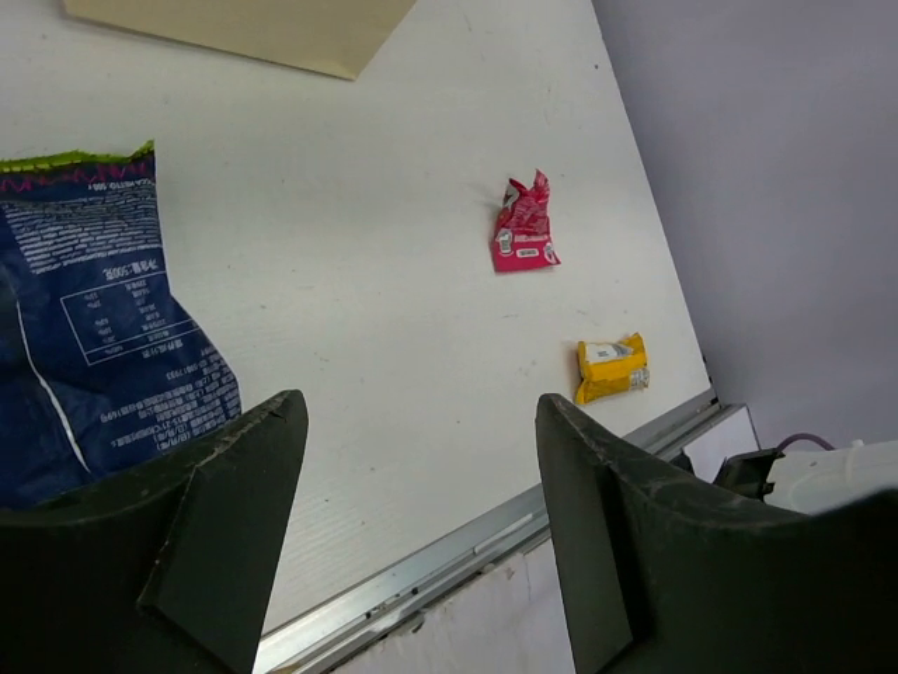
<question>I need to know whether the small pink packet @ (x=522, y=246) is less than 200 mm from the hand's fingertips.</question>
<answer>no</answer>
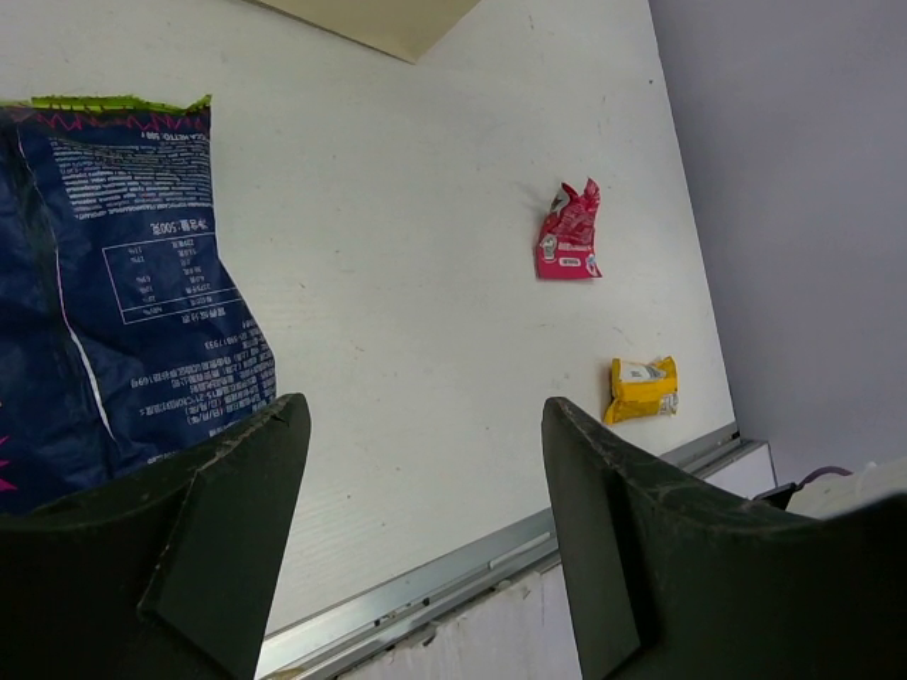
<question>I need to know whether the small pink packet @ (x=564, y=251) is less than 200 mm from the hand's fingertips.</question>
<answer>no</answer>
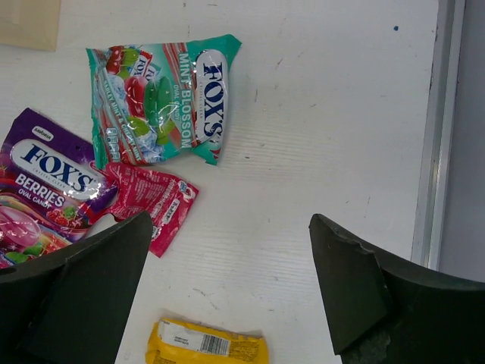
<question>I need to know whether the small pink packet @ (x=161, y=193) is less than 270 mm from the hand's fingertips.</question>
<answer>yes</answer>
